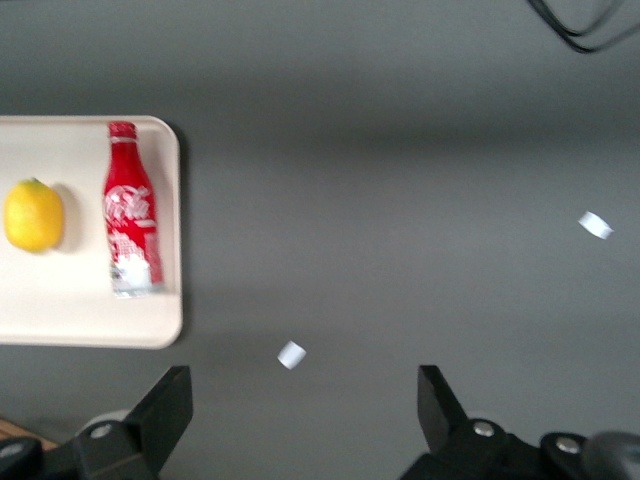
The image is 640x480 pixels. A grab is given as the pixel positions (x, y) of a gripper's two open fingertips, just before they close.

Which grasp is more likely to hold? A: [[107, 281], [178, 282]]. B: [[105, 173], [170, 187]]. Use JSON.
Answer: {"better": "B", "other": "off_balance"}

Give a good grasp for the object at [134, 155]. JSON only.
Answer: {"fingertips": [[100, 201], [173, 200]]}

